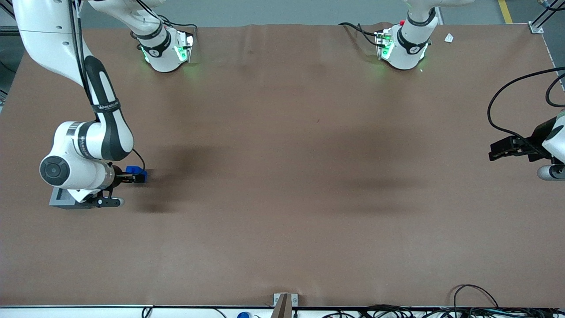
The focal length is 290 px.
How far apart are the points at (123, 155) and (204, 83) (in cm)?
61.6
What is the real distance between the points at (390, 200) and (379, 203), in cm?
4.3
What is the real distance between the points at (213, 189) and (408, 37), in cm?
95.5
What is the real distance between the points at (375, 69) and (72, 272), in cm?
140.9
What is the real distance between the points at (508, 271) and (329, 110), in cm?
84.3
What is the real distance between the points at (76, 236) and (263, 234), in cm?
67.7
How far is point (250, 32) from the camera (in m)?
1.345
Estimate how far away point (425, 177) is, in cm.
110.2
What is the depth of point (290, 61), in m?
1.295
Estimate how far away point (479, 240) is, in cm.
102.0
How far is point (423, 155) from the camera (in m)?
1.134
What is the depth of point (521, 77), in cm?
125.5
